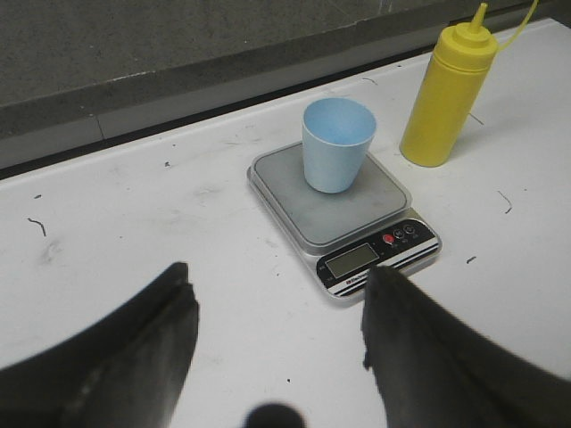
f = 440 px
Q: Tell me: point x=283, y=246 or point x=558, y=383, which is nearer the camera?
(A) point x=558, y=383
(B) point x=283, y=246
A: A
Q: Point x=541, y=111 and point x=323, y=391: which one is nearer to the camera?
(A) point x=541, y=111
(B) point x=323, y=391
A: B
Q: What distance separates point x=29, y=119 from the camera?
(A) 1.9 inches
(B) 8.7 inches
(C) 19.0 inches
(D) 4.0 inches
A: C
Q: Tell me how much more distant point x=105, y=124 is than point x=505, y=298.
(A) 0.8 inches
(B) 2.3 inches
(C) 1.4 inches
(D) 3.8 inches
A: D
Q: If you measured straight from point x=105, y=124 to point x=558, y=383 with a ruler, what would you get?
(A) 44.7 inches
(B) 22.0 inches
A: B
